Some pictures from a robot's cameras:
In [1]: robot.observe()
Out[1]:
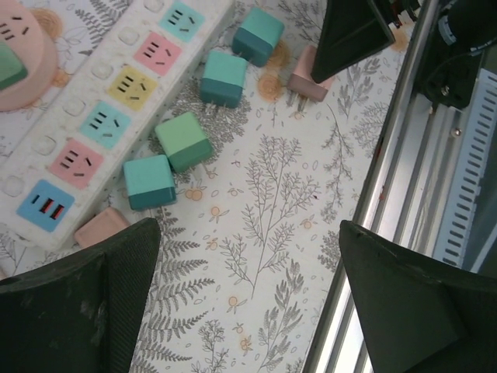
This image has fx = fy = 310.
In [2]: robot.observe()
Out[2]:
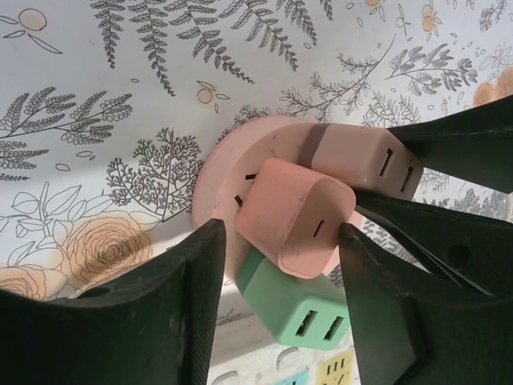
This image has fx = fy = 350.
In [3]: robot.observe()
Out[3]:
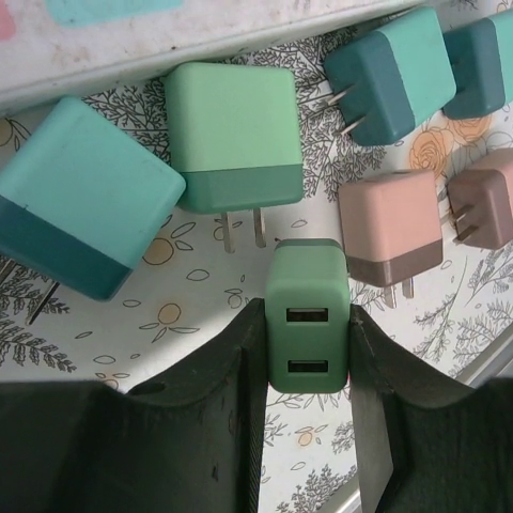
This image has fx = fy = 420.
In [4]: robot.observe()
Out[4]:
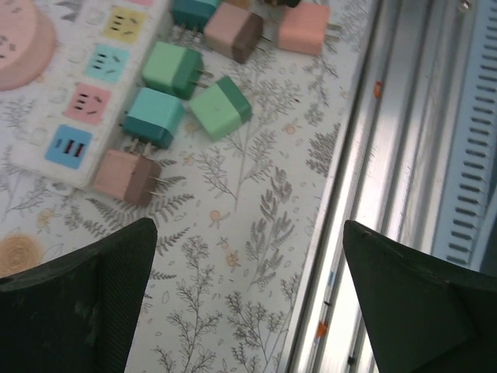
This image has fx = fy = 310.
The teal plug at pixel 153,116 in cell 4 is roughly 45 mm across.
